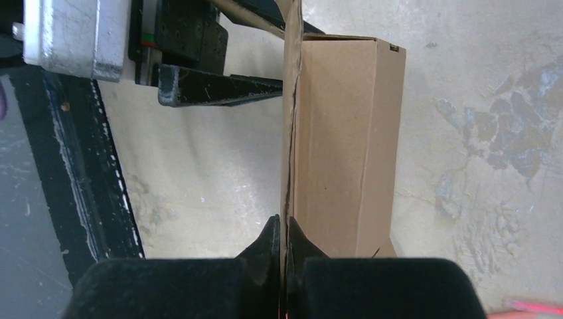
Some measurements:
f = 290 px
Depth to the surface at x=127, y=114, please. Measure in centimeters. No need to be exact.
34 centimeters.
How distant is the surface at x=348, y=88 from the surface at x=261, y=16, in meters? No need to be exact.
0.07 meters.
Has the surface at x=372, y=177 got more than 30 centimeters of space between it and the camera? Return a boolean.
False
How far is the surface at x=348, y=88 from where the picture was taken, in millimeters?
186 millimeters.
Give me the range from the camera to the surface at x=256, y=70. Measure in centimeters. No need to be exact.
31 centimeters.
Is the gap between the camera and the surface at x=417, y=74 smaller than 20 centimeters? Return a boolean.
False
